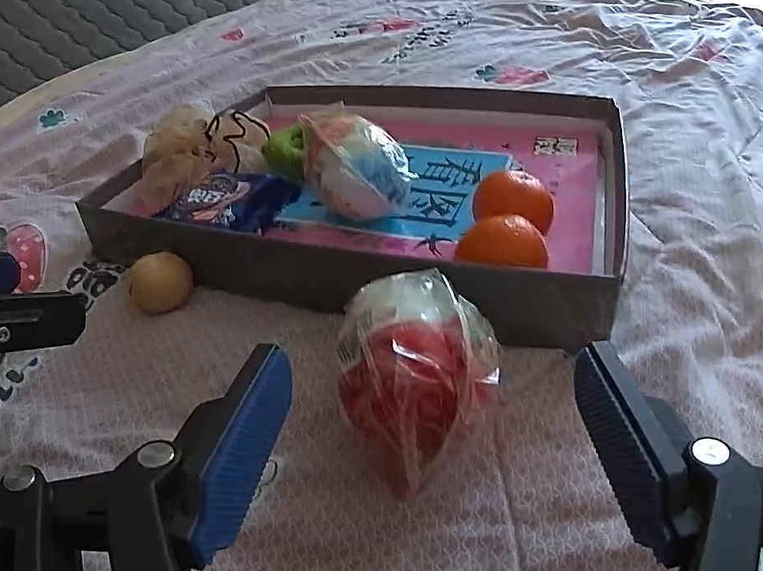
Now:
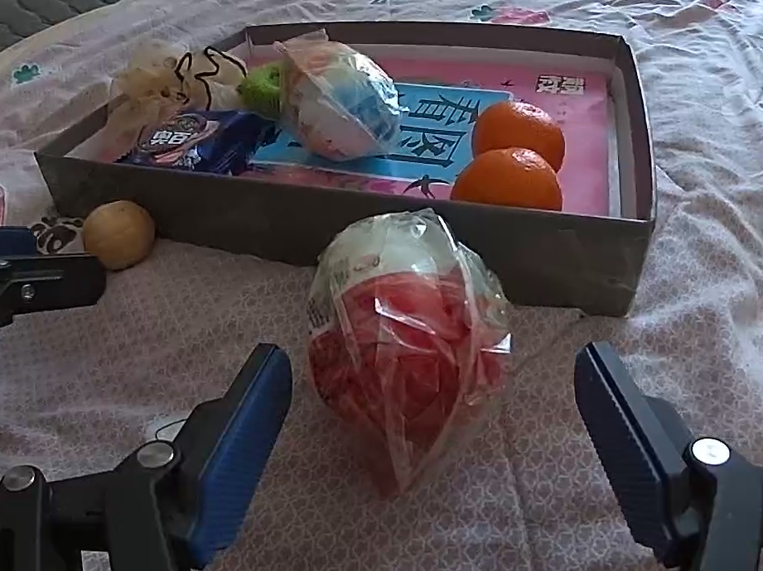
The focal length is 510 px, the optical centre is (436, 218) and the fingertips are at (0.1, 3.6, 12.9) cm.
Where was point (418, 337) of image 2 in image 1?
[426, 370]
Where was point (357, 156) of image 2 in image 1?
[372, 218]
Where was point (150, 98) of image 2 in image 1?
[182, 157]
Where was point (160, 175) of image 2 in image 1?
[198, 231]
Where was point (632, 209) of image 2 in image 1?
[610, 266]
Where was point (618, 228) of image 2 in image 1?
[596, 283]
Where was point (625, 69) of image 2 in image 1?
[614, 131]
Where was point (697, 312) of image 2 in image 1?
[663, 351]
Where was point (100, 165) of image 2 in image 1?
[141, 219]
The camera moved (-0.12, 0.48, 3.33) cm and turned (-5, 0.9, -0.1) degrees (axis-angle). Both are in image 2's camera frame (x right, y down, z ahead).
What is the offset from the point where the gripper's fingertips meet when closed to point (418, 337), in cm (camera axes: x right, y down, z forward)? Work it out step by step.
Match in image 1: (426, 370)
Lens distortion: too large to triangulate
Depth by eye ≈ 10.4 cm
Right of the camera = (x - centre x) × depth / focal length = (418 - 436) × 10.4 / 510 = -0.4 cm
Down from the camera = (y - centre y) × depth / focal length = (337 - 218) × 10.4 / 510 = 2.4 cm
Offset = (right, down, depth) - fingertips = (-0.4, 2.4, 10.4) - (0.1, 3.6, 12.9) = (-0.5, -1.2, -2.5) cm
If I closed now, would that point be between the fingertips? maybe
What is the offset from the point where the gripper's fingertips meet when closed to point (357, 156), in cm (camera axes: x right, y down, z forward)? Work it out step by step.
Match in image 1: (372, 218)
Lens distortion: small
Without the rotation = (372, 218) rotated by (5, -0.9, 0.1) degrees = (364, 173)
Disparity in y = 173 - 156 = 17 px
Pixels from centre = 173 - 218 = -45 px
Depth = (focal length × move down - pixels from centre × move ahead) / disparity = (510 × 0.48 - (-45) × 3.33) / 17 = (244.8 - (-149.85)) / 17 = 394.65 / 17 = 23.2 cm
Right of the camera = (x - centre x) × depth / focal length = (357 - 436) × 23.2 / 510 = -3.6 cm
Down from the camera = (y - centre y) × depth / focal length = (156 - 218) × 23.2 / 510 = -2.8 cm
Offset = (right, down, depth) - fingertips = (-3.6, -2.8, 23.2) - (0.1, 3.6, 12.9) = (-3.7, -6.4, 10.3) cm
If I closed now, would that point be between the fingertips? no
